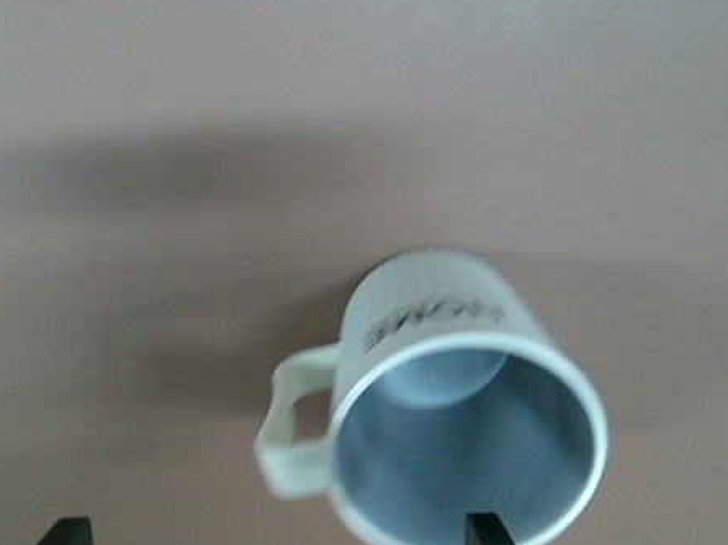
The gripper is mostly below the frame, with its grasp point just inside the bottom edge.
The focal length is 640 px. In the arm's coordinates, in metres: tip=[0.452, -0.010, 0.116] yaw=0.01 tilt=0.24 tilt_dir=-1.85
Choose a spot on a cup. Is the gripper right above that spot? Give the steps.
Cup: pixel (462, 414)
Spot straight below the gripper: (315, 331)
Gap right in the picture ≈ 0.065 m
Gap up in the picture ≈ -0.032 m
Picture right, in the arm's axes = (cos(yaw), sin(yaw)) = (cos(0.01), sin(0.01)) = (1.000, 0.010)
Picture up, in the arm's axes = (-sin(yaw), cos(yaw)) = (-0.010, 1.000)
Move = gap right × picture right + gap up × picture up = 0.065 × (1.000, 0.010) + (-0.032) × (-0.010, 1.000) = (0.065, -0.031) m
Target = tip + move = (0.452, -0.010) + (0.065, -0.031) = (0.517, -0.041) m
Length of the move = √(0.065² + (-0.031)²) = 0.072 m
Lined up (within 0.02 m)? 0.072 ≥ 0.02, so no
